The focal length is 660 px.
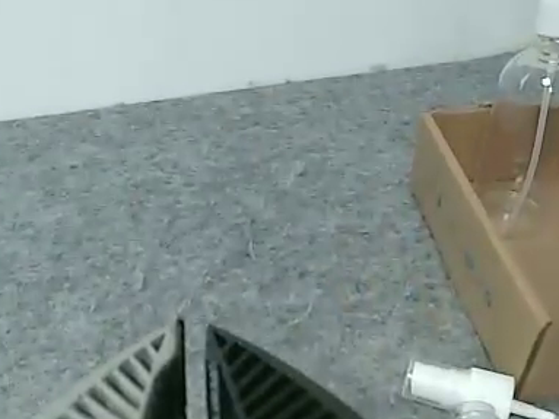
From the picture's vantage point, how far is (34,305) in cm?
40.5

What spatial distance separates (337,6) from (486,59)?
14.4 centimetres

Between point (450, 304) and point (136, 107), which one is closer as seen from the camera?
point (450, 304)

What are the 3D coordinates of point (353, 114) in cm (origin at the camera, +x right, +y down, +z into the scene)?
(6.2, -8.0, 55.9)

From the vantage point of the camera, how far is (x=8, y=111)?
1.960 ft

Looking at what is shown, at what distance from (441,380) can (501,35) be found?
433 mm

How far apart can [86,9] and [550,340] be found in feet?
1.47

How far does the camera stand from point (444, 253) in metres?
0.42

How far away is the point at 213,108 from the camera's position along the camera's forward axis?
0.57 meters

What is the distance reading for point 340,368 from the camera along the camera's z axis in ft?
1.20

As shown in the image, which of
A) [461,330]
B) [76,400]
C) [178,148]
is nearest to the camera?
[76,400]

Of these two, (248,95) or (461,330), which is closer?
(461,330)

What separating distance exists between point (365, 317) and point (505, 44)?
391 mm

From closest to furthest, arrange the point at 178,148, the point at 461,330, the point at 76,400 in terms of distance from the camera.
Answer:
1. the point at 76,400
2. the point at 461,330
3. the point at 178,148

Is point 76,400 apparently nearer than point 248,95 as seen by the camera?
Yes

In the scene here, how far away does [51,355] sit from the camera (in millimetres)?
374

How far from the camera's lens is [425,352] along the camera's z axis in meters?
0.38

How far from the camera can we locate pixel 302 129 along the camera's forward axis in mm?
545

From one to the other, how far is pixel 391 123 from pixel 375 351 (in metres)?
0.23

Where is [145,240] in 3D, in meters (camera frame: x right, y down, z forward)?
(-0.092, 0.021, 0.449)

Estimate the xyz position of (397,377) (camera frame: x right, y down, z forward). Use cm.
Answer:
(6.5, 9.2, 36.2)

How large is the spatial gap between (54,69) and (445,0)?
362 millimetres

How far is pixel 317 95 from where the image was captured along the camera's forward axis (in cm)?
58.1
